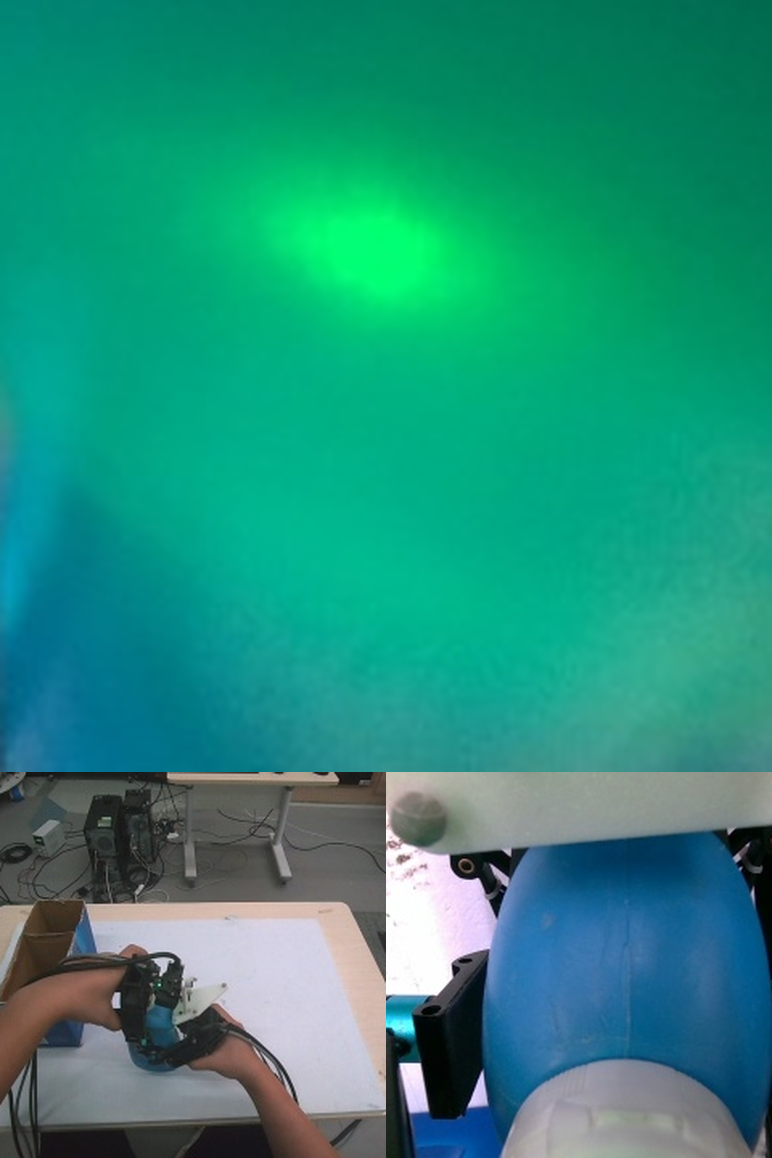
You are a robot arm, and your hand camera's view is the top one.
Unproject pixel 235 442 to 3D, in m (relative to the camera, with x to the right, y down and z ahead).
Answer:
(-0.007, 0.003, 0.055)

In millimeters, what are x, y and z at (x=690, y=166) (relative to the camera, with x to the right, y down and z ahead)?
(13, -9, 52)

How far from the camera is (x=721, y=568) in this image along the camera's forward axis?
0.057 m

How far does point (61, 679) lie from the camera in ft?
0.211

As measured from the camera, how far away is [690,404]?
0.055 m

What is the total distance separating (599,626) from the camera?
2.24 inches

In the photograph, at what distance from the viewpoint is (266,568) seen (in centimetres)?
5.7

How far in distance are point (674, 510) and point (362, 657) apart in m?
0.017

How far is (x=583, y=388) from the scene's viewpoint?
54 mm

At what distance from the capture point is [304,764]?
0.060m

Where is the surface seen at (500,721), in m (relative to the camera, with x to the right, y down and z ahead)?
(0.006, 0.017, 0.058)

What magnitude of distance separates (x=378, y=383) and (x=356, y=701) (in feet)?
0.054

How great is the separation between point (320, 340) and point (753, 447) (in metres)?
0.020

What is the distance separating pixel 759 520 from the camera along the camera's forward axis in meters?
0.056

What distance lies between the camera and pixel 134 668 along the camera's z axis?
0.199 ft

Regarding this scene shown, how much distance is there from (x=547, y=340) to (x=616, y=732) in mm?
20
